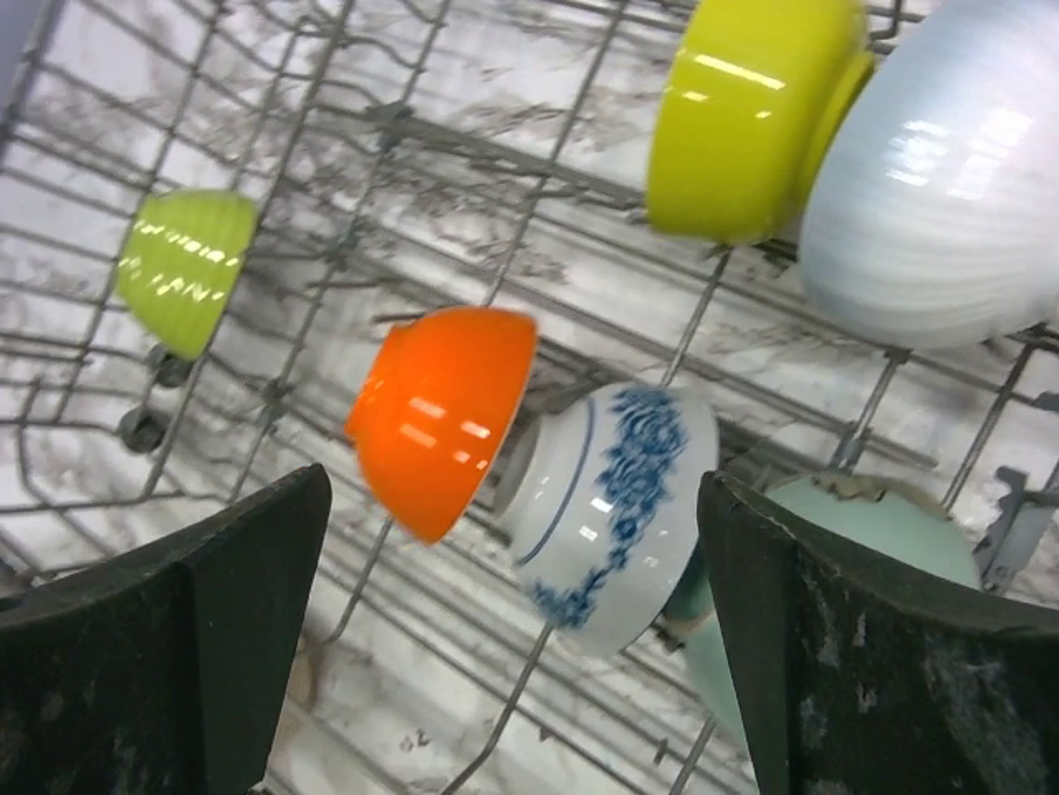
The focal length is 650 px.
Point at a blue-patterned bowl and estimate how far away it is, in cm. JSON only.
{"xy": [613, 514], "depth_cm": 22.7}
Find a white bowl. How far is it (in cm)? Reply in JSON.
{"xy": [952, 184], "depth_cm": 17.8}
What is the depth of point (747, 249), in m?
0.35
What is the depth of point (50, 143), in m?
0.56
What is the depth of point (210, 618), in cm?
9.8
